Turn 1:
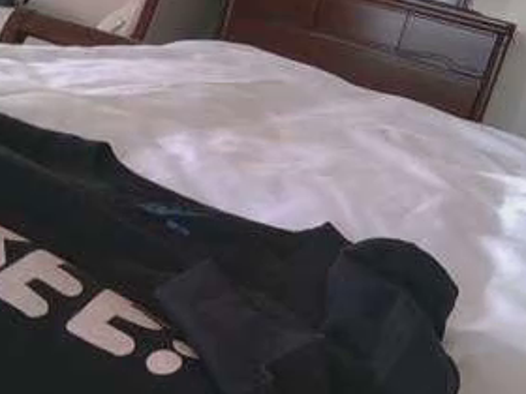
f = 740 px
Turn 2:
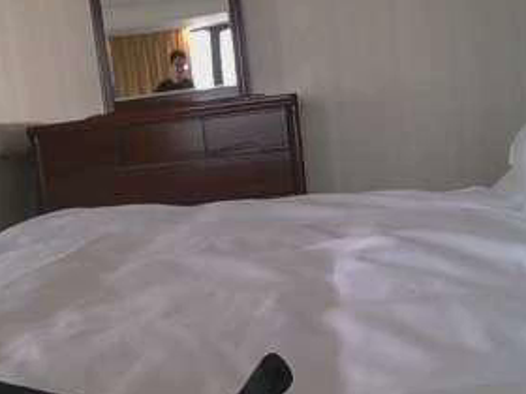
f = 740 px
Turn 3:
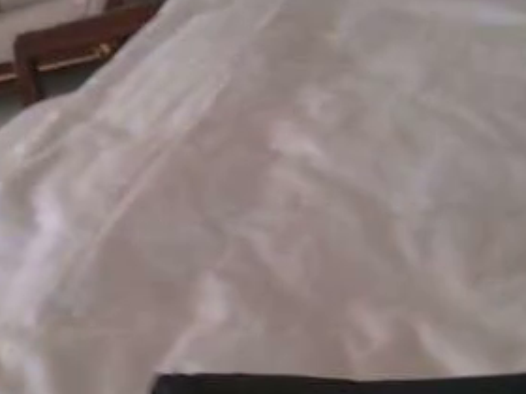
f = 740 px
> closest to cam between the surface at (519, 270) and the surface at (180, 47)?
surface at (519, 270)
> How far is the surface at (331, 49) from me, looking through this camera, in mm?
857
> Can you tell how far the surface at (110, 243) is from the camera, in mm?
555
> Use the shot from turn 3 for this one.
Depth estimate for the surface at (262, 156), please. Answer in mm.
636
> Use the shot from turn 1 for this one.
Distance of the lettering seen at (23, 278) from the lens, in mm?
314
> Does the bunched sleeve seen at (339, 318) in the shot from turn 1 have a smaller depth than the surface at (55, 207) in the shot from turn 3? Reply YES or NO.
YES
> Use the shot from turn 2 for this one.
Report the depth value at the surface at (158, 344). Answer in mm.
584
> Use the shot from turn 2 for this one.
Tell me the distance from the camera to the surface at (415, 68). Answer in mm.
3462
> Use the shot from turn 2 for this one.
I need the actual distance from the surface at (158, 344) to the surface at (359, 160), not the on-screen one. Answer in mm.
3006
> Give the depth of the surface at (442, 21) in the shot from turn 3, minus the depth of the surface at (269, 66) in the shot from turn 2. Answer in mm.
-2696
